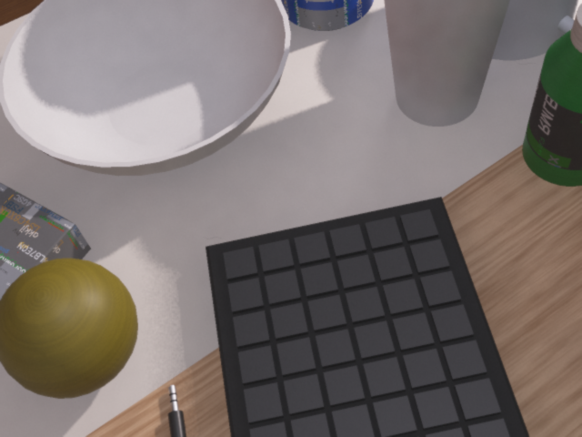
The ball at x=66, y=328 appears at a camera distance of 32cm.
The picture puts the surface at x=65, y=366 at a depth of 32cm.
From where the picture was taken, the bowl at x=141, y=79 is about 48cm away.
